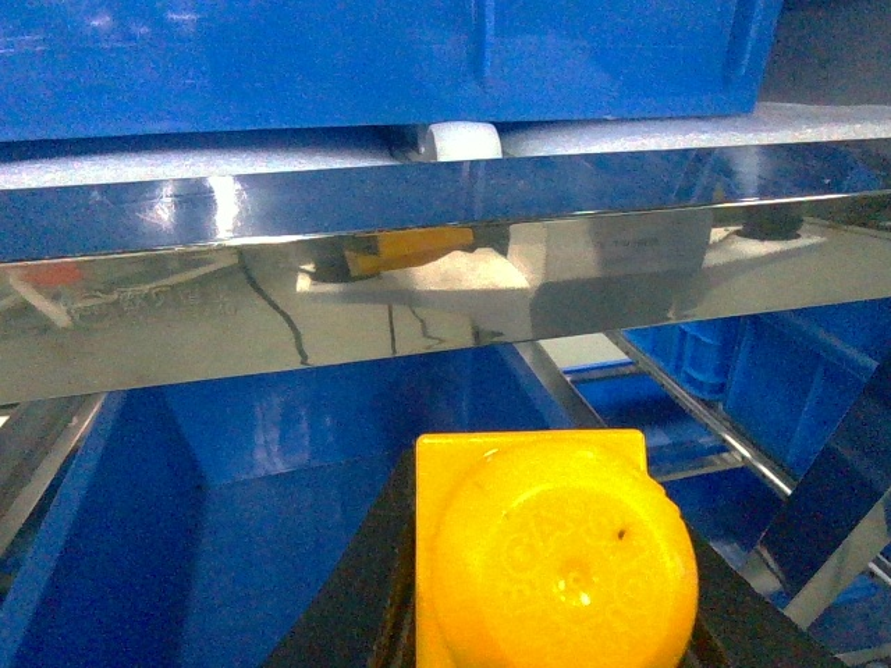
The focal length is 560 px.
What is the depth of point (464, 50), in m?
0.19
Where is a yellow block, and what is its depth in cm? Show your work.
Location: (557, 550)
Endpoints: (415, 548), (692, 548)
Size in pixels = 692 - 415 = 277 px
Real size ~ 3.3 cm
Distance from the camera = focal length * real size / size in pixels = 560 * 3.3 / 277 = 6.7 cm
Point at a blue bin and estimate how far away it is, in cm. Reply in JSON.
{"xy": [210, 529], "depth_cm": 56.1}
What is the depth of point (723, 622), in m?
0.06
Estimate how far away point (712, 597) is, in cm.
6.3
